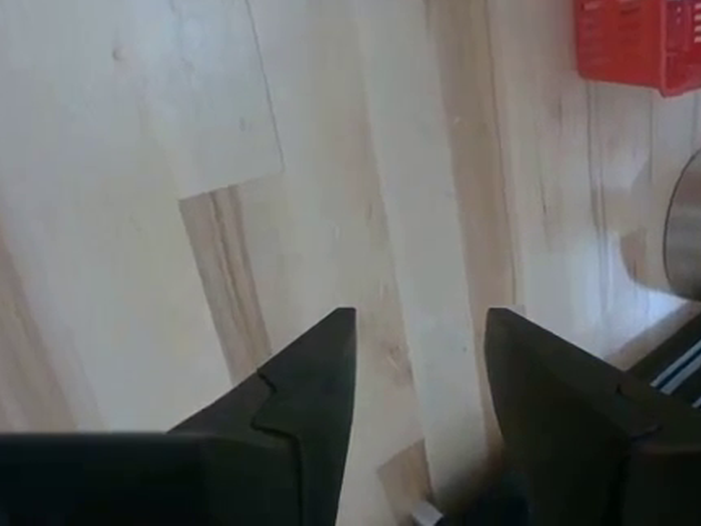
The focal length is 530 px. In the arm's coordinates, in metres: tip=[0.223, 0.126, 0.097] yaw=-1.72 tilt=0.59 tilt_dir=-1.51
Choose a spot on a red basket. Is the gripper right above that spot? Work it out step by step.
Red basket: pixel (683, 26)
Spot straight below the gripper: (234, 223)
Gap right in the picture ≈ 0.313 m
Gap up in the picture ≈ 0.096 m
Picture right, in the arm's axes = (cos(yaw), sin(yaw)) = (cos(-1.72), sin(-1.72)) = (-0.149, -0.989)
Picture up, in the arm's axes = (-sin(yaw), cos(yaw)) = (0.989, -0.149)
Move = gap right × picture right + gap up × picture up = 0.313 × (-0.149, -0.989) + 0.096 × (0.989, -0.149) = (0.048, -0.324) m
Target = tip + move = (0.223, 0.126) + (0.048, -0.324) = (0.271, -0.198) m
Distance to move = √(0.048² + (-0.324)²) = 0.328 m
Lined up (within 0.02 m)? 0.328 ≥ 0.02, so no
